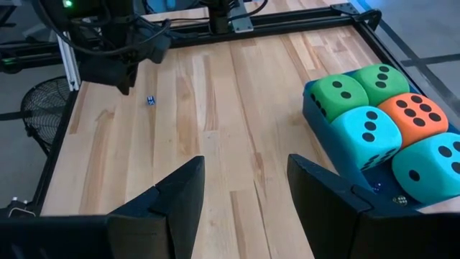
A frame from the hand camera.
> On which side should I place a label so it sits over the blue tray seen at (377,175), right or left?
(a) right (b) left
(a)
> Would the blue tray seen at (377,175) get closer to the centre if the camera's view shifted right?
(a) yes (b) no
(a)
> In the camera's view, shifting the gripper which way, right or left, would widen the sideways gap to the teal die seen at (366,129)?
(a) right (b) left
(b)
